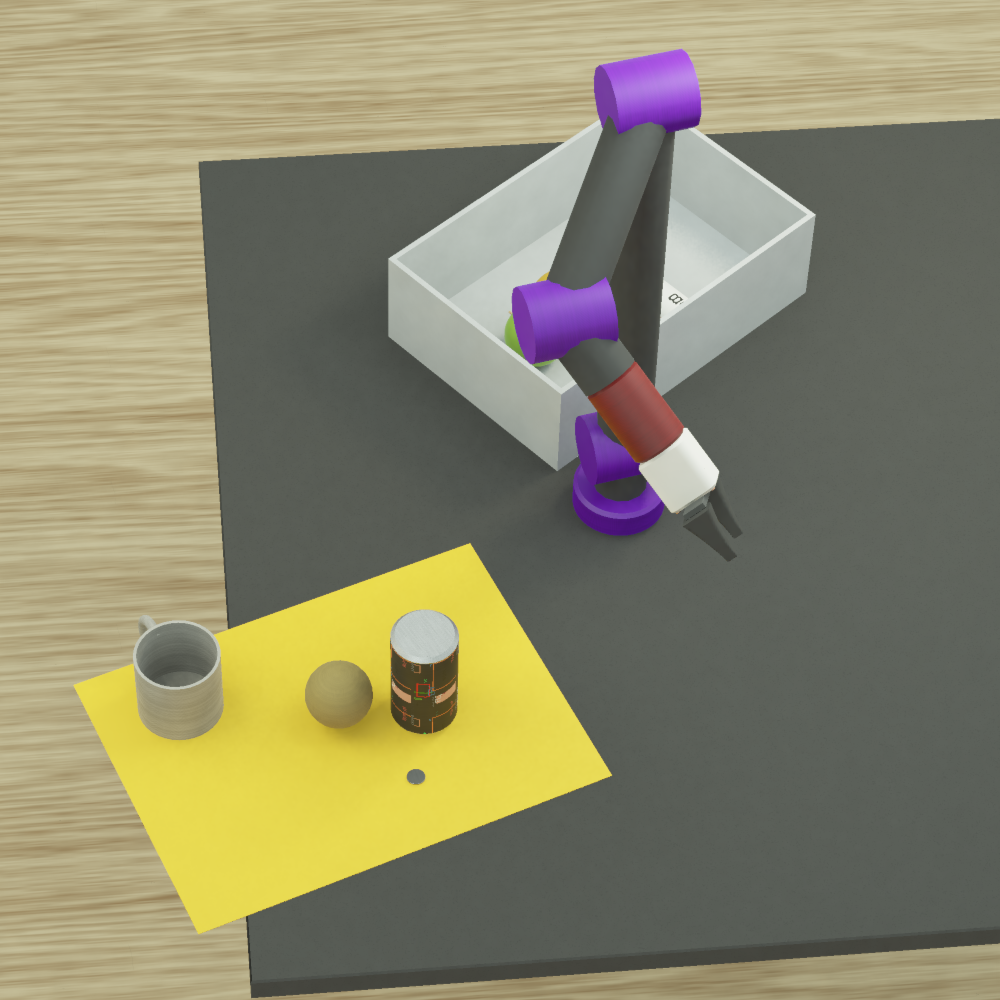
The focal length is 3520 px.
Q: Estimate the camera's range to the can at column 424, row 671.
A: Around 3.37 m.
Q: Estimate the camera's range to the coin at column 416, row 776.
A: Around 3.41 m.
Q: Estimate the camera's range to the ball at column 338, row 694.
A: Around 3.40 m.
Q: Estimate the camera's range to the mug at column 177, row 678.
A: Around 3.48 m.
